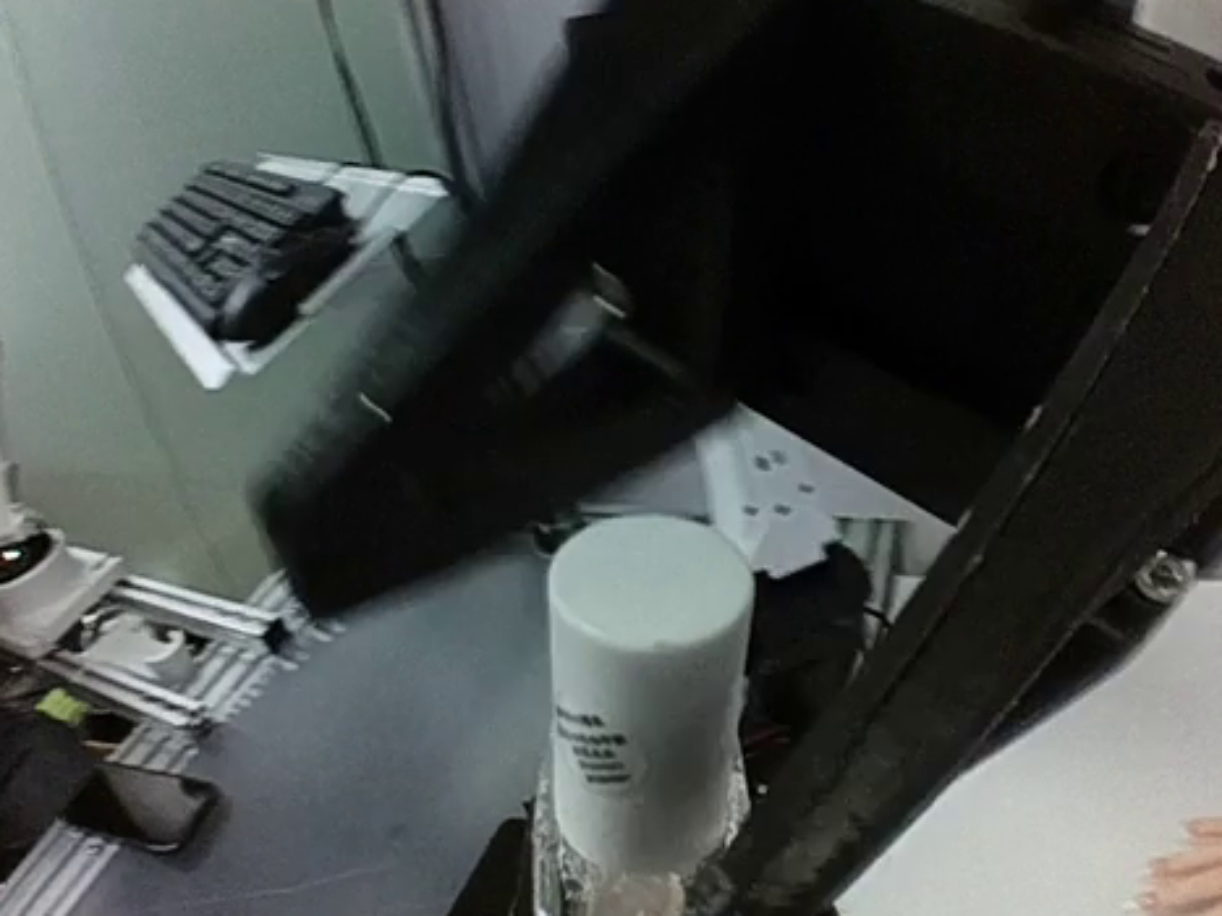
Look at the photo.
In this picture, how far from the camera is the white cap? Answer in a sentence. The camera is 66 mm from the white cap.
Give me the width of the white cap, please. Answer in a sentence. It measures about 14 mm.
